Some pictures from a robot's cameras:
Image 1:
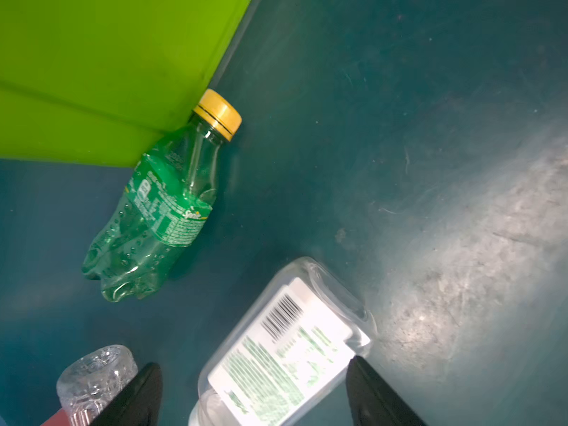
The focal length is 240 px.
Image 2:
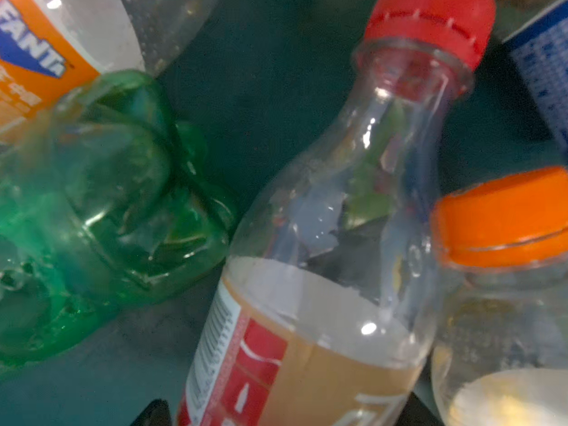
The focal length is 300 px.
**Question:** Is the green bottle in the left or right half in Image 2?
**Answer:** left

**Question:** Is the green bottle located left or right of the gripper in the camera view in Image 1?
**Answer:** left

